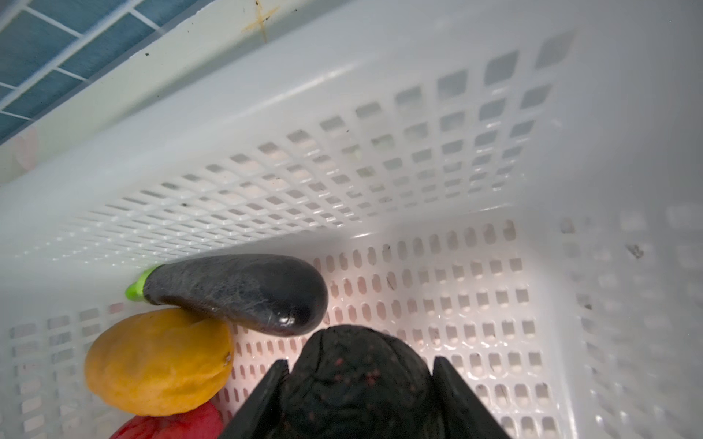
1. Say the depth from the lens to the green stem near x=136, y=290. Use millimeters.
Approximately 179 millimeters.
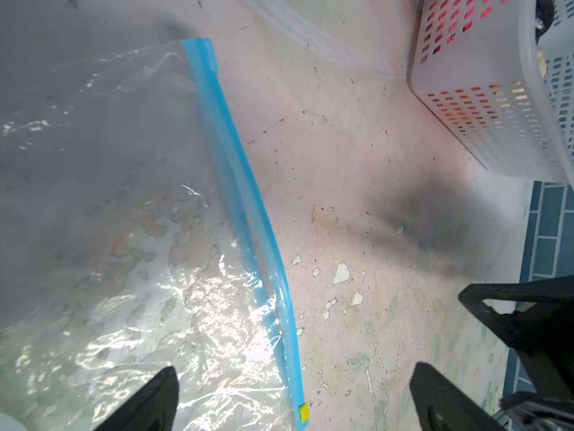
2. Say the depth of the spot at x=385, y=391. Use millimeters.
Approximately 263 millimeters.
